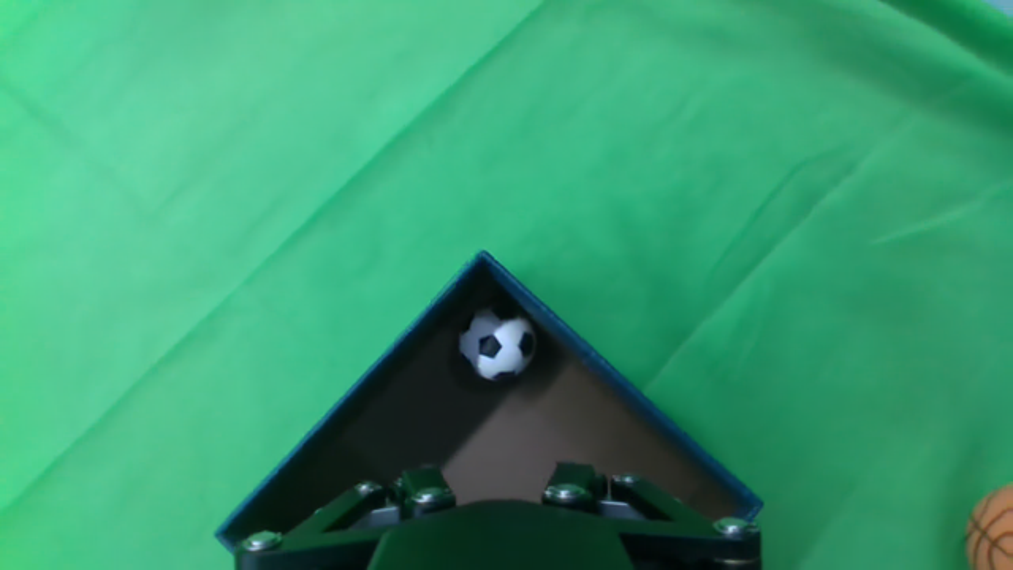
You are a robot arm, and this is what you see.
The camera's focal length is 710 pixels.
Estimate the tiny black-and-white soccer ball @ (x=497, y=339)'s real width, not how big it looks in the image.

approximately 3 centimeters

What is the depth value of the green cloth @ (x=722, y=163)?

approximately 37 centimeters

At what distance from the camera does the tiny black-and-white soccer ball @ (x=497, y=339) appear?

approximately 31 centimeters

